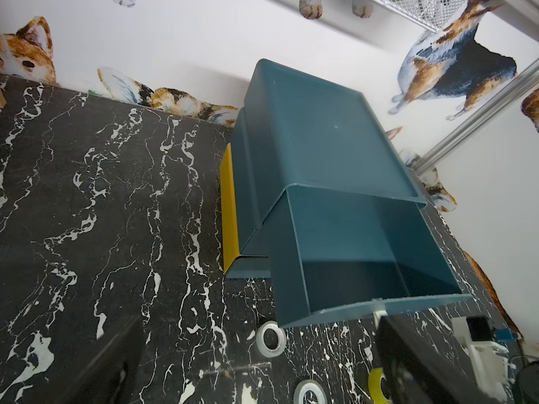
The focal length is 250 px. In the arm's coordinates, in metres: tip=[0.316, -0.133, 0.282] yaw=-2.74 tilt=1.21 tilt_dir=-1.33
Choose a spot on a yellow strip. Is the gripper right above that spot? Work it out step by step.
Yellow strip: at (231, 246)
Spot straight below the gripper: (170, 386)
Error right in the picture ≈ 0.045 m
Error up in the picture ≈ 0.148 m
Picture right, in the arm's axes = (cos(yaw), sin(yaw)) = (cos(-2.74), sin(-2.74)) = (-0.920, -0.391)
Picture up, in the arm's axes = (-sin(yaw), cos(yaw)) = (0.391, -0.920)
Move = error right × picture right + error up × picture up = 0.045 × (-0.920, -0.391) + 0.148 × (0.391, -0.920) = (0.016, -0.154) m
New position = tip + move = (0.316, -0.133) + (0.016, -0.154) = (0.332, -0.287) m
Distance to move = √(0.016² + (-0.154)²) = 0.155 m
Lined up (within 0.02 m)? 0.155 ≥ 0.02, so no
